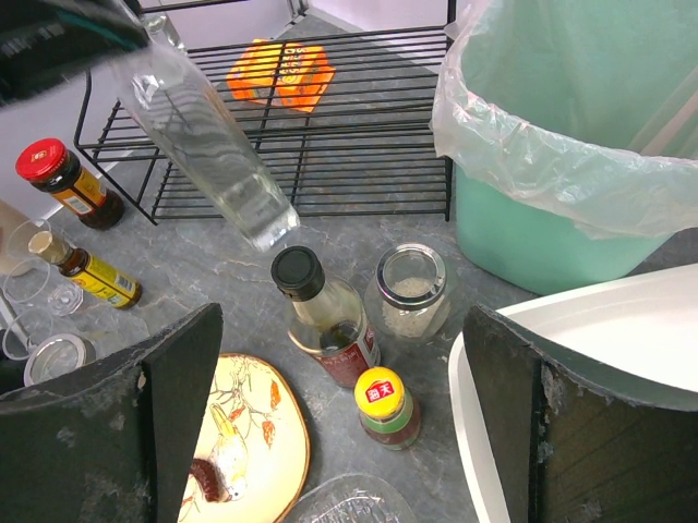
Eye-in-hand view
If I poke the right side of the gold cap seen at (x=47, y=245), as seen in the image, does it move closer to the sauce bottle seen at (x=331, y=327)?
No.
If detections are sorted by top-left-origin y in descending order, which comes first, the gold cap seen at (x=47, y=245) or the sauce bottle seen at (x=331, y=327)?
The sauce bottle.
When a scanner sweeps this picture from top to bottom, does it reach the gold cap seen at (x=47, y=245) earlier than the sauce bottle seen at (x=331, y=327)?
Yes.
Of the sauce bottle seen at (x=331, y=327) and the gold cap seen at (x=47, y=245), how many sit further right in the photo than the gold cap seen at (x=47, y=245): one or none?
One.
